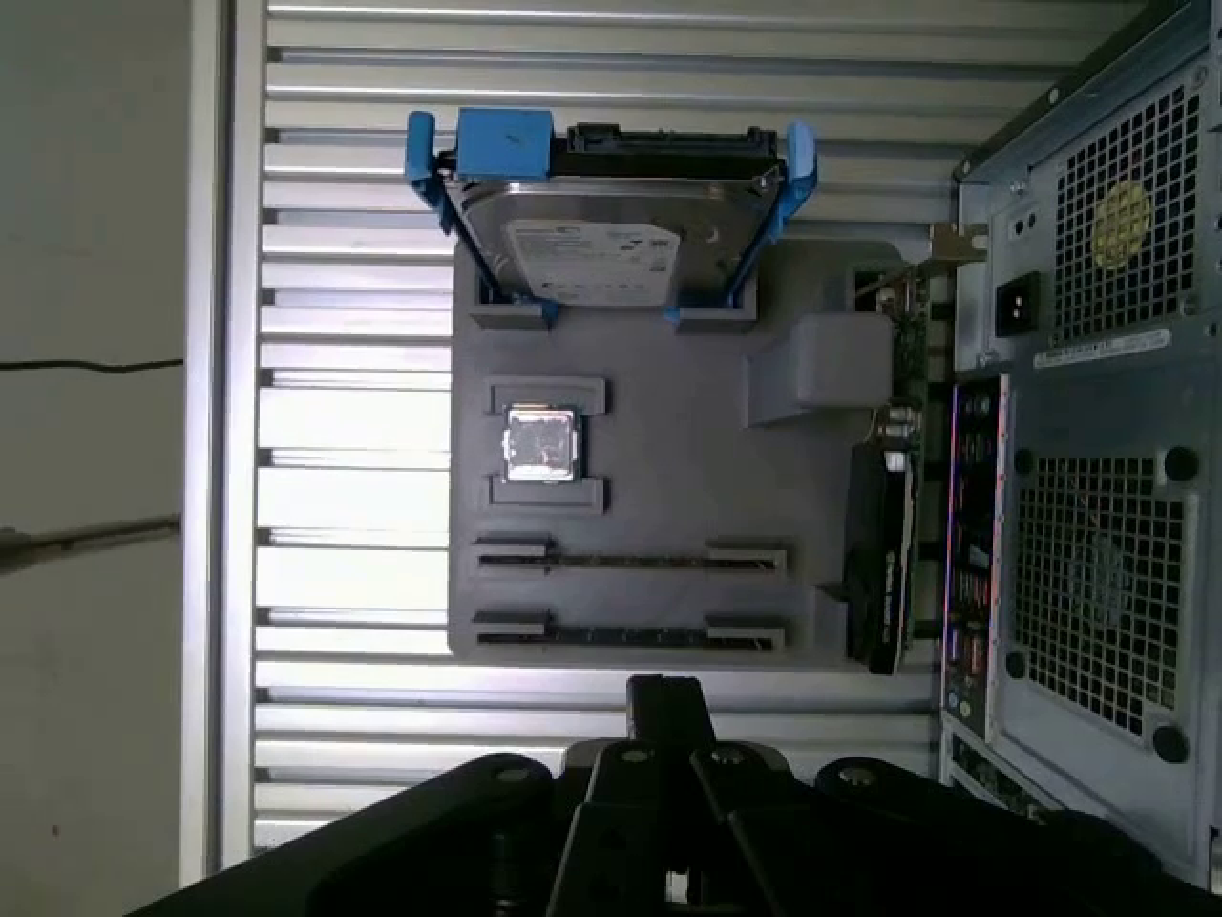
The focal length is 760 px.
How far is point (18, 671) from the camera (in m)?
1.165
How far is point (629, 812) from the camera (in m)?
0.093
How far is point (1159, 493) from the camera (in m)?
0.225
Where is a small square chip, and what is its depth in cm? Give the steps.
Pixel: (541, 440)
Edges: (503, 444), (579, 444)
Size in the image = 579 - 503 = 76 px
Actual size ≈ 3.5 cm
Depth = focal length · actual size / size in the image = 760 · 3.5 / 76 = 35.0 cm
